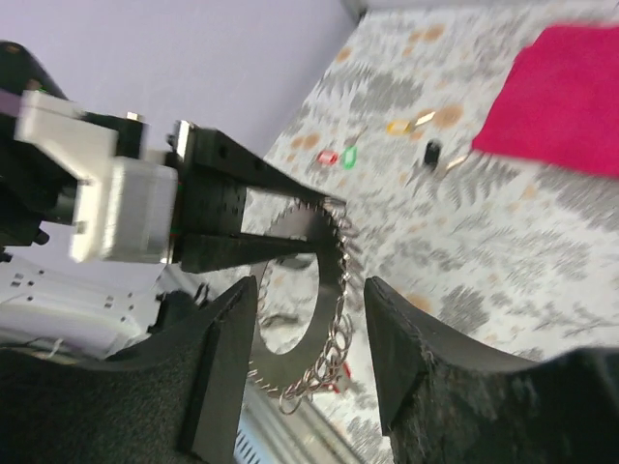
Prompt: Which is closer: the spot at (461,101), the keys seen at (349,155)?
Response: spot at (461,101)

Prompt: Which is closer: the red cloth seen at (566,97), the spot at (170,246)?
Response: spot at (170,246)

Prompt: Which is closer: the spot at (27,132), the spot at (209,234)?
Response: spot at (27,132)

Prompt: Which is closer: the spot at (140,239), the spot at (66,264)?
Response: spot at (140,239)

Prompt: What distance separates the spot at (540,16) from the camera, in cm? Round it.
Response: 58

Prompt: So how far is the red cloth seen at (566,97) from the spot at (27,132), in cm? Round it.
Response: 56

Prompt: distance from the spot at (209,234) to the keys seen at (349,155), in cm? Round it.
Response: 49

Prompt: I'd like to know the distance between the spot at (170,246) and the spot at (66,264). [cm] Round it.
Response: 69

